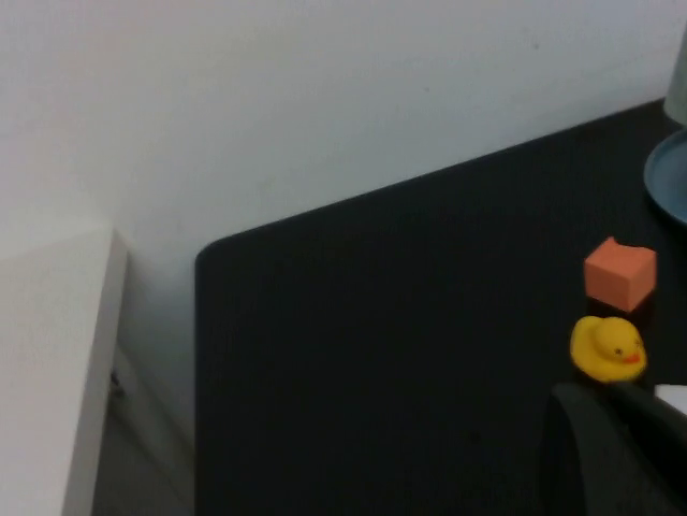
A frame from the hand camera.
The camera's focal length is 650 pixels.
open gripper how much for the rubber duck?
I'd estimate 53 millimetres.
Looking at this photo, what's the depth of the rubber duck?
About 473 millimetres from the camera.
